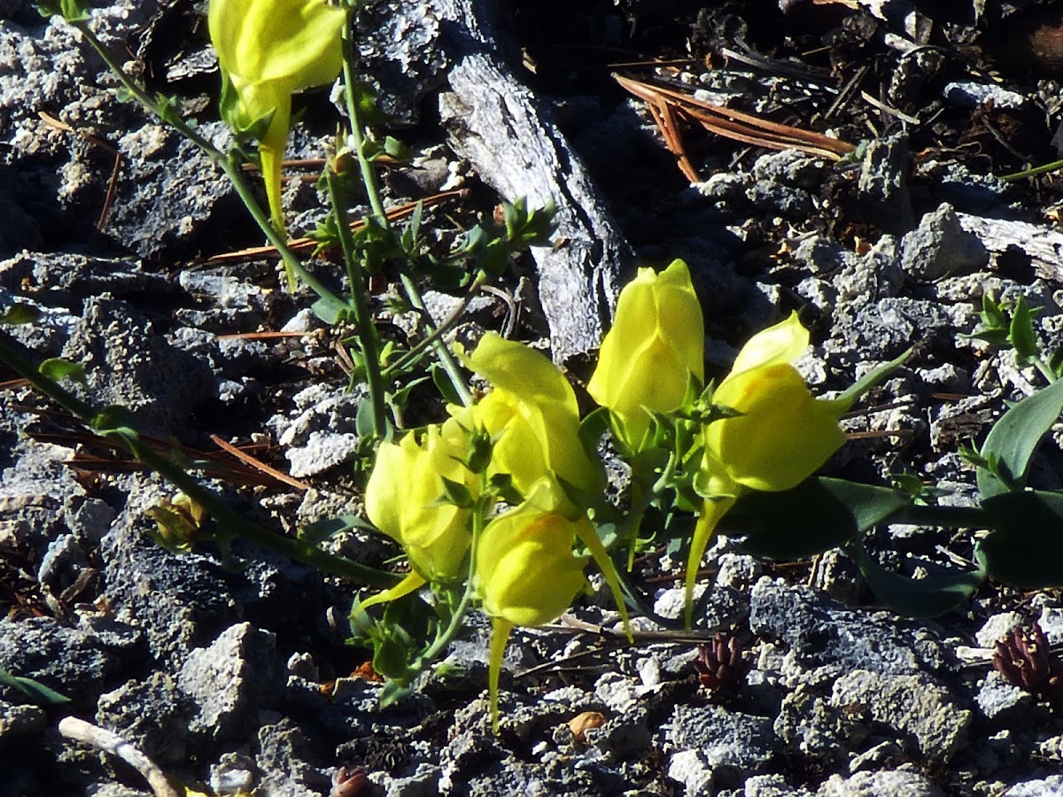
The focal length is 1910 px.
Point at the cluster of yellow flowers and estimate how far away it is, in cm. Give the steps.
Location: (567, 473)
Edges: (362, 605), (804, 350)
Span in pixels = √((804 − 362)² + (605 − 350)²) = 510 px
True span ≈ 5.7 cm
Distance = focal length × true span / span in pixels = 1910 × 5.7 / 510 = 21.3 cm
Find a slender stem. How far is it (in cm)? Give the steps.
Location: (219, 161)
Edges: (81, 21), (345, 310)
Span in pixels = √((345 − 81)² + (310 − 21)²) = 391 px
True span ≈ 4.9 cm
Distance = focal length × true span / span in pixels = 1910 × 4.9 / 391 = 23.9 cm
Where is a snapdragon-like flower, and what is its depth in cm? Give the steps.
Location: (762, 431)
Edges: (687, 622), (807, 331)
Span in pixels = √((807 − 687)² + (622 − 331)²) = 315 px
True span ≈ 3.5 cm
Distance = focal length × true span / span in pixels = 1910 × 3.5 / 315 = 21.2 cm
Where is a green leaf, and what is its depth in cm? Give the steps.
Location: (811, 516)
Edges: (726, 527), (911, 499)
Span in pixels = √((911 − 726)² + (527 − 499)²) = 187 px
True span ≈ 2.3 cm
Distance = focal length × true span / span in pixels = 1910 × 2.3 / 187 = 23.5 cm
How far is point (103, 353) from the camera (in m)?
0.334
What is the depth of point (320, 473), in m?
0.319
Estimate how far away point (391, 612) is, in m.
0.241
